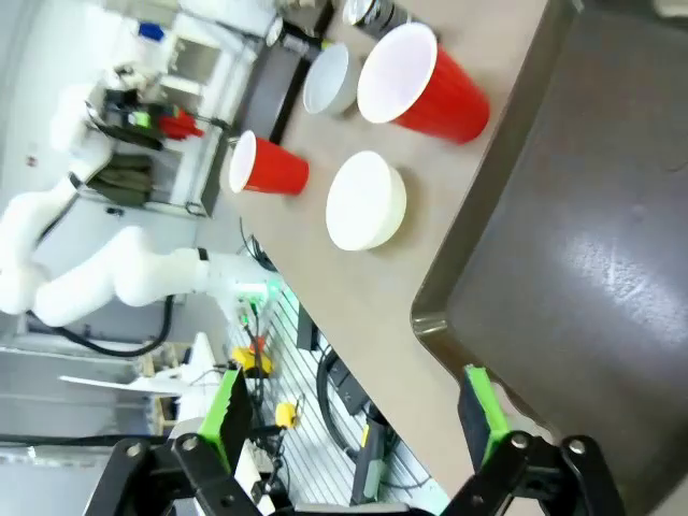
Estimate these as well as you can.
From the lens, the point at (350, 116) is about 54 centimeters away.
The photo places the point at (615, 401) at a depth of 23 centimeters.
The distance between the lens and the point at (212, 77) is 334 centimeters.
Judging by eye, the point at (243, 417) is 13 centimeters from the camera.
Of the point at (151, 160) and the point at (47, 391), the one with the larger depth is the point at (151, 160).
The straight-line distance between the point at (532, 469) and the point at (47, 391) is 392 centimeters.
A string stretched from the point at (212, 77) to the point at (615, 401) would measure 396 centimeters.
In the real scene, the point at (350, 116) and the point at (151, 160) are separated by 359 centimeters, point to point.
